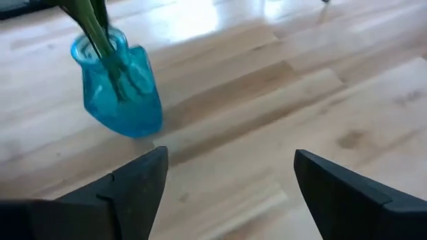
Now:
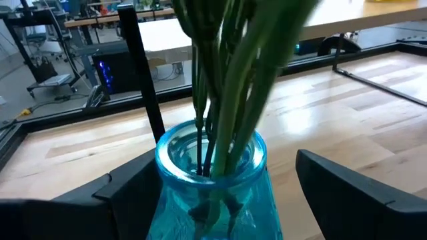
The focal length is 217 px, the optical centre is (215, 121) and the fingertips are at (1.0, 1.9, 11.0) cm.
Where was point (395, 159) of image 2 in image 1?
[276, 42]
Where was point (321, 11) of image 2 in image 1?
out of view
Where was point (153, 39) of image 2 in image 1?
out of view
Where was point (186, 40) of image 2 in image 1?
out of view
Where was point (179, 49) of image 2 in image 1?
out of view
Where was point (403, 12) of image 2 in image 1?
out of view
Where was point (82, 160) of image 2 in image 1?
[45, 51]
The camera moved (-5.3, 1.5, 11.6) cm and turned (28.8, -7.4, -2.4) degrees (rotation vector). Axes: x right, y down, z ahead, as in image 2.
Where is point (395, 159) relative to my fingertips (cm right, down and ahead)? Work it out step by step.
In image 1: (276, 42)
Lens distortion: small
Without the rotation = (276, 42) rotated by (-28.8, 7.4, 2.4) degrees = (305, 157)
Disparity in x = 305 − 395 = -90 px
Pixels from centre = 305 − 215 = 90 px
Depth = (focal length × move right − pixels from centre × move ahead) ÷ disparity = (217 × (-5.3) − 90 × 11.6) ÷ (-90) = (-1150.1 − 1044) ÷ (-90) = -2194.1 ÷ (-90) = 24.4 cm
Right of the camera ≈ 20.6 cm
Down from the camera ≈ 4.3 cm
From the fingertips = (right, down, depth) − fingertips = (20.6, 4.3, 24.4) − (1.0, 1.9, 11.0) = (19.6, 2.4, 13.4) cm
Would the fingertips close on that exact spot? no
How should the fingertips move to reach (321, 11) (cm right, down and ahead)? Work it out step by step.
In image 1: out of view, so can't triangulate
Depth ≈ 25.6 cm
Right of the camera ≈ 12.7 cm
Down from the camera ≈ -13.3 cm
From the fingertips = (right, down, depth) − fingertips = (12.7, -13.3, 25.6) − (1.0, 1.9, 11.0) = (11.7, -15.2, 14.6) cm
Would the fingertips close on that exact spot? no
